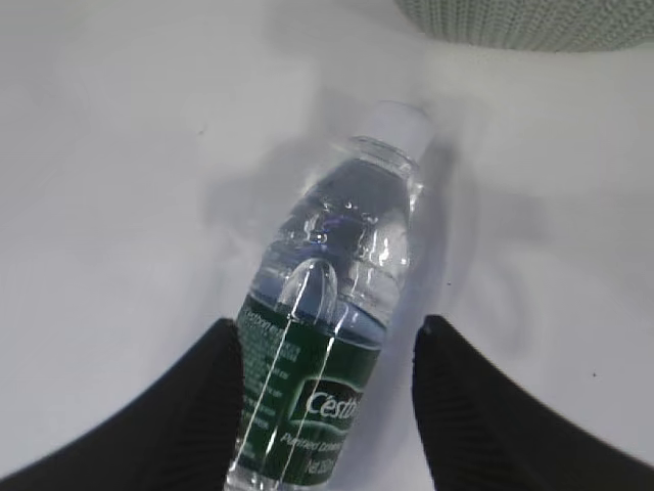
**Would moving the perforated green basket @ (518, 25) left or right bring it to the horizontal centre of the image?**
left

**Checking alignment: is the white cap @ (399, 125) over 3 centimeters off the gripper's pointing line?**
yes

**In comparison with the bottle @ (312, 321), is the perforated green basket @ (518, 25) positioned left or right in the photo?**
right

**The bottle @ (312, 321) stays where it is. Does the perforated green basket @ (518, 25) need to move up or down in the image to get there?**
down

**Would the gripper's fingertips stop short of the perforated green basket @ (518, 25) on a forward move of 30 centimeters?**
no

